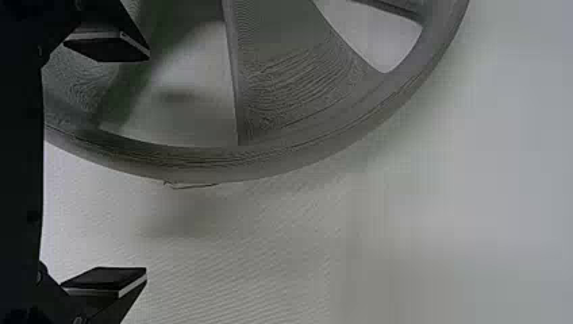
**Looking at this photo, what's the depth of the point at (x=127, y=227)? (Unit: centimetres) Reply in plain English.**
16.9cm or so.

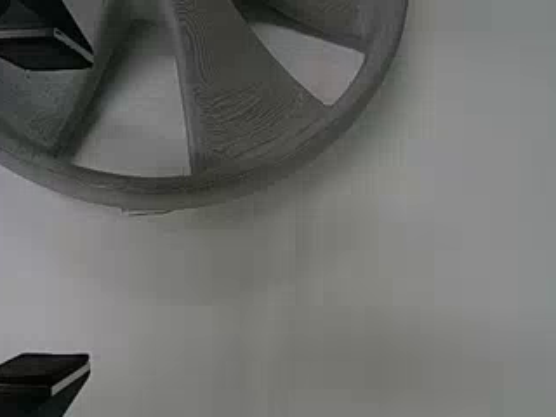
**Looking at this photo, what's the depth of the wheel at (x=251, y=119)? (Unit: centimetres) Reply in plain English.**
23.6cm or so.

